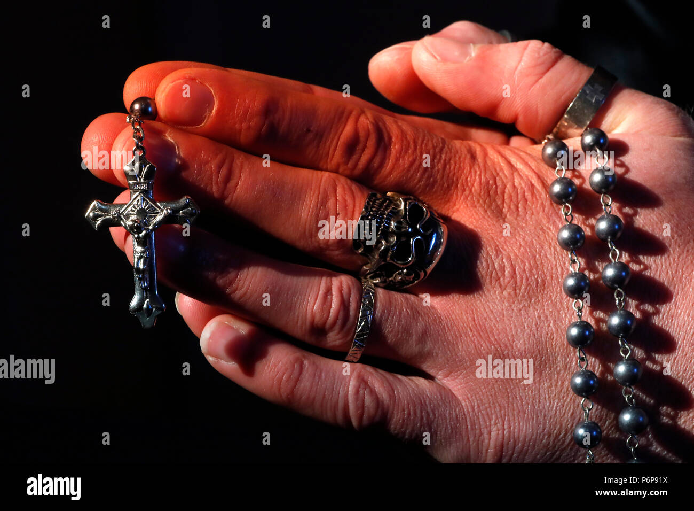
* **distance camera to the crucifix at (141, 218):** 8.7 inches.
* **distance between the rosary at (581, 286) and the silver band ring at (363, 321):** 2.4 inches.
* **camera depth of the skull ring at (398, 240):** 9.0 inches.
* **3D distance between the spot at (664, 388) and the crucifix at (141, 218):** 5.9 inches.
